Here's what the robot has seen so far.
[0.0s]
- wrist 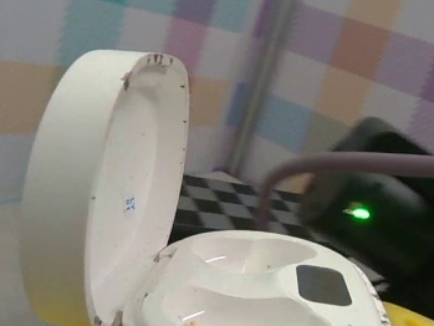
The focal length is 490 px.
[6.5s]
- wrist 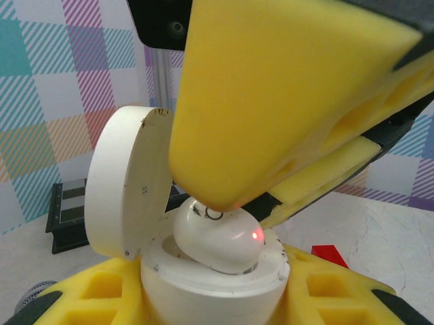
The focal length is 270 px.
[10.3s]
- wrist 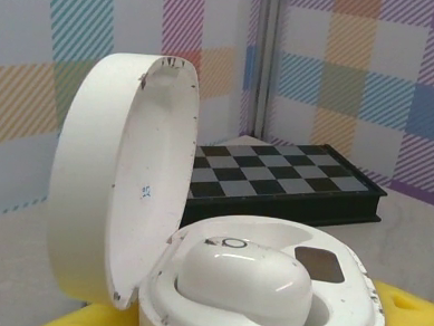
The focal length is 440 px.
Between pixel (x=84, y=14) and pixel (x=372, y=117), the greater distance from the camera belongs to pixel (x=372, y=117).
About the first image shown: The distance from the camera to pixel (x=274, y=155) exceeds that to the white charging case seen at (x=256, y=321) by 0.89 meters.
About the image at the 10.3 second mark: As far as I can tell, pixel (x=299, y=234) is 0.10 meters from the camera.
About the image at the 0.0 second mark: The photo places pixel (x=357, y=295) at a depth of 0.07 meters.
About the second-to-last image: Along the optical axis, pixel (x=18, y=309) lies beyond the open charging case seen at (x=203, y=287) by 0.22 meters.
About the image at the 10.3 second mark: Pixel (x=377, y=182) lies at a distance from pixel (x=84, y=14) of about 0.56 meters.
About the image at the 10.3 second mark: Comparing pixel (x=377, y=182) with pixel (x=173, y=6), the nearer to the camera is pixel (x=173, y=6).
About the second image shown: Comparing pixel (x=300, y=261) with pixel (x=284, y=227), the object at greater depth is pixel (x=284, y=227).
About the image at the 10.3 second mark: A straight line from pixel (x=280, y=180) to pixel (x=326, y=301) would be 0.52 meters long.
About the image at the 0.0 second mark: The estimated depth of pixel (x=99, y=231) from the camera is 0.08 meters.
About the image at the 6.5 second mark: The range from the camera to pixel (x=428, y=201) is 0.56 meters.
